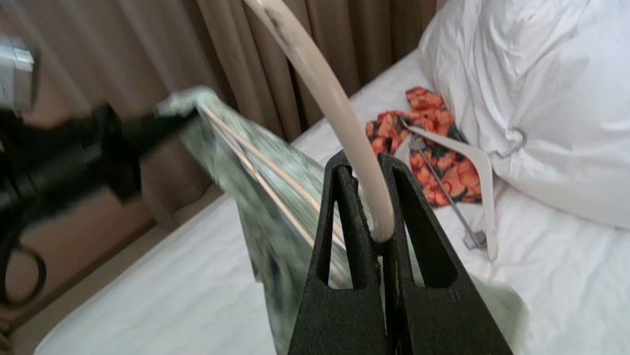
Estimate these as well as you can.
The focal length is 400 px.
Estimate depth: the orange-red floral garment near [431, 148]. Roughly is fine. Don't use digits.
one hundred six centimetres
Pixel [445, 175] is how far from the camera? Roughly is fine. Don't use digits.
one hundred centimetres
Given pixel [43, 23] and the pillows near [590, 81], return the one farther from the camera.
pixel [43, 23]
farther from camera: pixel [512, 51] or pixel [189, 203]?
pixel [189, 203]
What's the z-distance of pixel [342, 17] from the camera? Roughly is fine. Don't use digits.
one hundred ninety centimetres
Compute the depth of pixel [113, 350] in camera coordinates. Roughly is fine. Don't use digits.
eighty-nine centimetres
